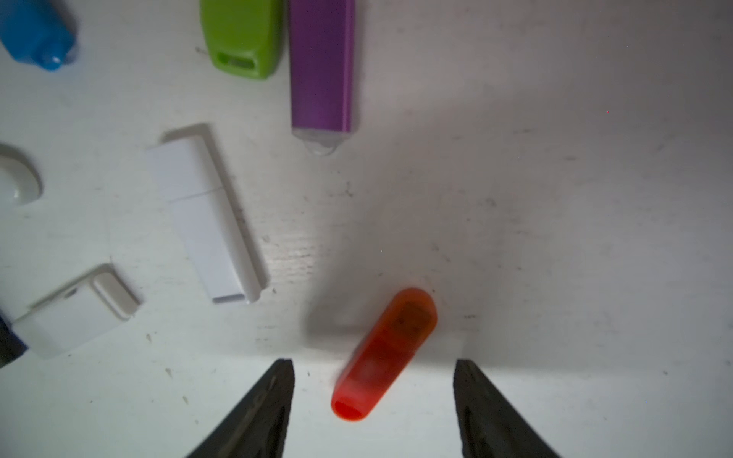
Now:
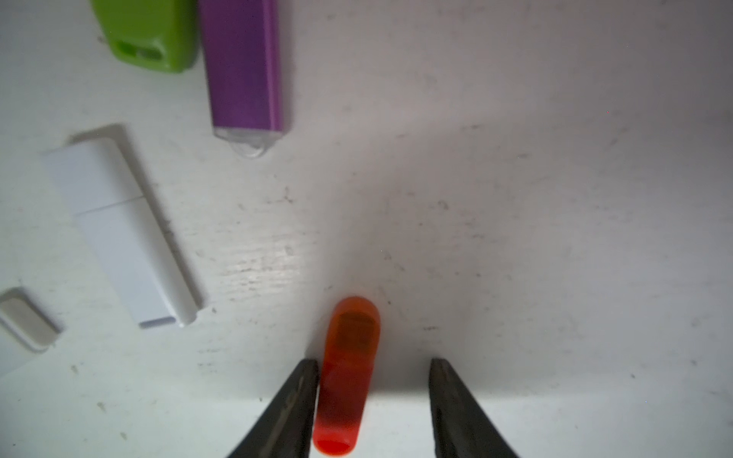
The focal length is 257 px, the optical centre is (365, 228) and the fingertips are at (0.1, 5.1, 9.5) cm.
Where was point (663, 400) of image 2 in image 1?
[693, 398]
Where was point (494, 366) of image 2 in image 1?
[528, 354]
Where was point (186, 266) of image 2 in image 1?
[254, 250]
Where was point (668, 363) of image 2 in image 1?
[701, 363]
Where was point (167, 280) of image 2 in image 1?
[239, 262]
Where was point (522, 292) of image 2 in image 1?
[560, 286]
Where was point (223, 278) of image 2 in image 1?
[284, 262]
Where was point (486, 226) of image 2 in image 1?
[530, 223]
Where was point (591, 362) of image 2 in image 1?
[624, 357]
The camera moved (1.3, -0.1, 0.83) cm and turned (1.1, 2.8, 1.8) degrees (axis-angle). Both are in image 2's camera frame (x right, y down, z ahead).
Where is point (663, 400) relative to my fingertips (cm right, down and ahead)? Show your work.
Match in image 1: (693, 398)
Lens distortion: small
Corrected for the turn = (693, 398) rotated by (-1.1, -2.8, -1.8) degrees = (670, 385)
Disparity in y = 385 - 400 = -15 px
Pixels from centre = 385 - 228 = 157 px
Depth = (focal length * move down - pixels from centre * move ahead) / disparity = (257 * (-0.1) - 157 * 0.83) / (-15) = (-25.7 - 130.31) / (-15) = -156.01 / (-15) = 10.4 cm
Right of the camera ~ 12.1 cm
Down from the camera ~ 6.5 cm
Offset = (right, down, depth) - fingertips = (12.1, 6.5, 10.4) - (0.1, 5.1, 9.5) = (12.0, 1.4, 0.9) cm
Between the fingers? no
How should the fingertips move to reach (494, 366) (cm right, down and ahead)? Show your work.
Match in image 1: (528, 354)
Lens distortion: small
Corrected for the turn = (528, 354) rotated by (-1.1, -2.8, -1.8) degrees = (516, 351)
Disparity in x = 516 - 494 = 22 px
Pixels from centre = 516 - 365 = 151 px
Depth = (focal length * move right - pixels from centre * move ahead) / disparity = (257 * 1.3 - 151 * 0.83) / 22 = (334.1 - 125.33) / 22 = 208.77 / 22 = 9.5 cm
Right of the camera ~ 4.8 cm
Down from the camera ~ 4.8 cm
Offset = (right, down, depth) - fingertips = (4.8, 4.8, 9.5) - (0.1, 5.1, 9.5) = (4.7, -0.3, 0.0) cm
Between the fingers? maybe
